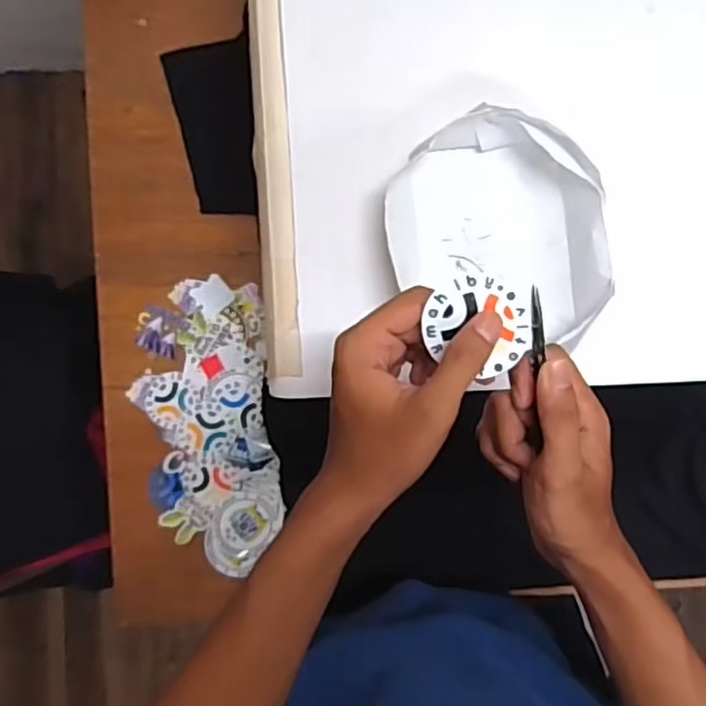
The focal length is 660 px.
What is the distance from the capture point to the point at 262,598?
1.172ft

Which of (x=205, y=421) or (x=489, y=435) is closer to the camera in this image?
(x=489, y=435)

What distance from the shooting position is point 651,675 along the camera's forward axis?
1.176 ft

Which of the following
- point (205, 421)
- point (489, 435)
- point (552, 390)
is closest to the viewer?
point (552, 390)

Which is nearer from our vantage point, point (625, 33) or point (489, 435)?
point (489, 435)

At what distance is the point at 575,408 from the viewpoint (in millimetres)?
346

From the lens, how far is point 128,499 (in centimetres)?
72.5

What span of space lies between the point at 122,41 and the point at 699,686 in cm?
77.1

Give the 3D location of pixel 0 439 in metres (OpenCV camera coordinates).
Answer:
(-0.572, 0.149, 1.189)

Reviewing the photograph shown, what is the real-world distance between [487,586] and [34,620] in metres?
1.279

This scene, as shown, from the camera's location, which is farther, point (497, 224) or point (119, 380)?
point (119, 380)

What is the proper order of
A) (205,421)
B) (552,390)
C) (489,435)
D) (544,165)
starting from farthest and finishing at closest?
(205,421) → (544,165) → (489,435) → (552,390)

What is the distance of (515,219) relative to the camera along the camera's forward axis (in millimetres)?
521

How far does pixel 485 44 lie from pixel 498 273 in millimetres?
190

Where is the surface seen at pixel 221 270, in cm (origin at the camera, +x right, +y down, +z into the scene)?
(-12.9, -8.4, 71.3)

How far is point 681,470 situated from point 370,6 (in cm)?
52.2

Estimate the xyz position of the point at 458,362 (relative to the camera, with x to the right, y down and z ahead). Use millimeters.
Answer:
(56, 6, 335)

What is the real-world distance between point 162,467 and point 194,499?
0.046 meters

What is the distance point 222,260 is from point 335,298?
0.210m

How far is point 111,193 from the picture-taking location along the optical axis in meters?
0.726

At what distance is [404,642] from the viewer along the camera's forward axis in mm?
456

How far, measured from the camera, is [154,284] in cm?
71.5

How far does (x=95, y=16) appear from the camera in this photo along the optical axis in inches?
28.99
